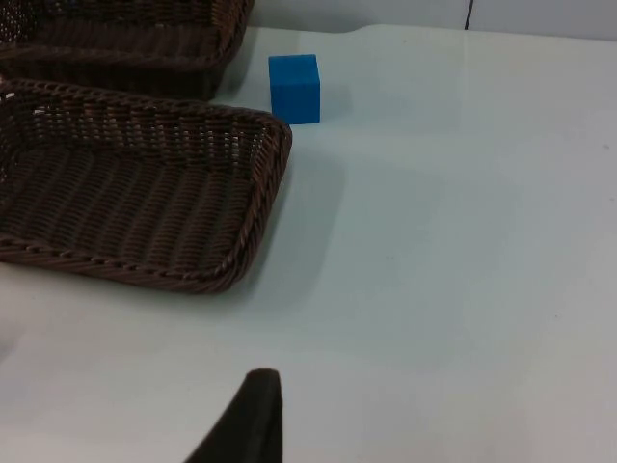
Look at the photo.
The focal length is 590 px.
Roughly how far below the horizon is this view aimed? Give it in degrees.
roughly 48 degrees
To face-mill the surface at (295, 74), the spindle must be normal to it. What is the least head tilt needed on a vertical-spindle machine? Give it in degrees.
roughly 3 degrees
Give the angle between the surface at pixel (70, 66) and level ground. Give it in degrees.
roughly 67 degrees
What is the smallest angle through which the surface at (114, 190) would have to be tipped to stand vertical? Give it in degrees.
roughly 89 degrees
